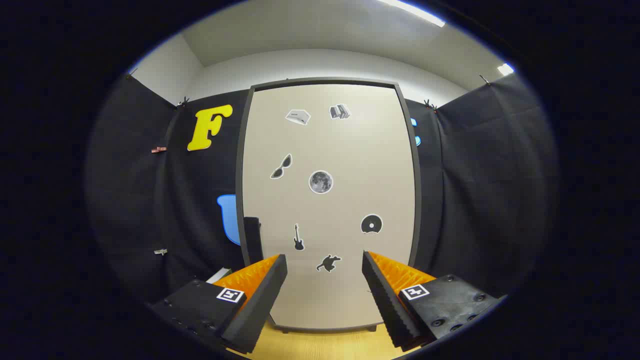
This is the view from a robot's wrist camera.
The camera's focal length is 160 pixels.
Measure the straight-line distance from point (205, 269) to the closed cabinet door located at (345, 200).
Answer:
963 mm
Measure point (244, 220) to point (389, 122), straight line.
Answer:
376 mm
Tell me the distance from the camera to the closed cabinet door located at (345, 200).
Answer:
299 mm
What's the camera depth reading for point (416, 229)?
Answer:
288 mm
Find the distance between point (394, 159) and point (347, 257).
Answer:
239 mm
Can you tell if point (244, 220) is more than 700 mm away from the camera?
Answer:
no
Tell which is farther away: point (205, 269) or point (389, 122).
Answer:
point (205, 269)
